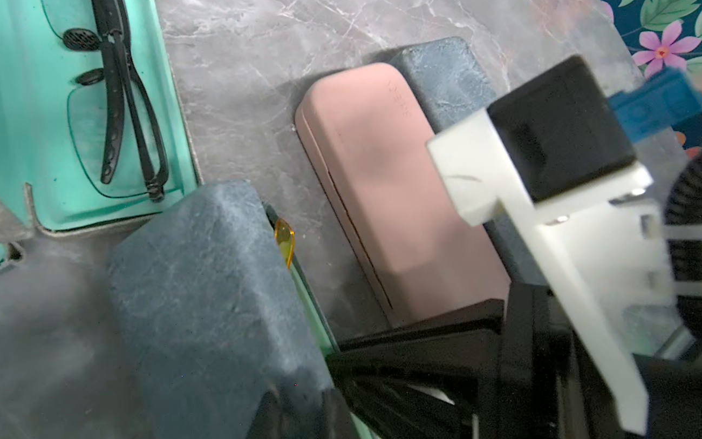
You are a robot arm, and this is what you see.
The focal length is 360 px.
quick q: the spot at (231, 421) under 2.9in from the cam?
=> Nope.
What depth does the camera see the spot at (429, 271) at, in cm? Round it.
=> It's about 19cm away.
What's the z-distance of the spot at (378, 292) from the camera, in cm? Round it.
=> The camera is 20cm from the spot at (378, 292).
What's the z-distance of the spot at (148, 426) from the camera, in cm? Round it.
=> The camera is 14cm from the spot at (148, 426).
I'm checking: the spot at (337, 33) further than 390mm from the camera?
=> Nope.
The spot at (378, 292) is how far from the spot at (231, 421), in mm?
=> About 111mm.
